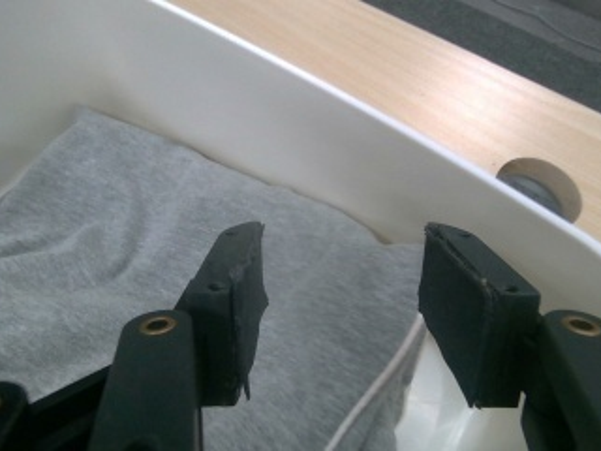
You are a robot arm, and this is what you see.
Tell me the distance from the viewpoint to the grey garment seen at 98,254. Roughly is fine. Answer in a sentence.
Relative to the camera, the grey garment seen at 98,254 sits at a depth of 18 centimetres.
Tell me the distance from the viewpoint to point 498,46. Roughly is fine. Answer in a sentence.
Relative to the camera, point 498,46 sits at a depth of 134 centimetres.
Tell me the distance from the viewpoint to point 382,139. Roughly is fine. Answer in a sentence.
Relative to the camera, point 382,139 sits at a depth of 14 centimetres.
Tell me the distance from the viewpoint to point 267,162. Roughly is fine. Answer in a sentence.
Relative to the camera, point 267,162 sits at a depth of 19 centimetres.
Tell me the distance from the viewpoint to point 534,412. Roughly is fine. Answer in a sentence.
Relative to the camera, point 534,412 sits at a depth of 7 centimetres.
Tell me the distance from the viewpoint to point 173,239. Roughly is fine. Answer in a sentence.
Relative to the camera, point 173,239 sits at a depth of 19 centimetres.
